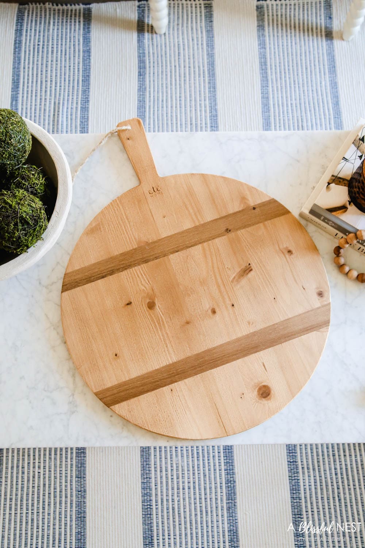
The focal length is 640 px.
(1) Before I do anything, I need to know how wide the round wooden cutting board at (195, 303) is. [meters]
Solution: 0.50
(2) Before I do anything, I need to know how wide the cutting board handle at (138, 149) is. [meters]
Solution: 0.05
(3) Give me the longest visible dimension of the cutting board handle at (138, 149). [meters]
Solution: 0.13
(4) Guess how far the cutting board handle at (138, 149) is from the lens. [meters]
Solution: 1.29
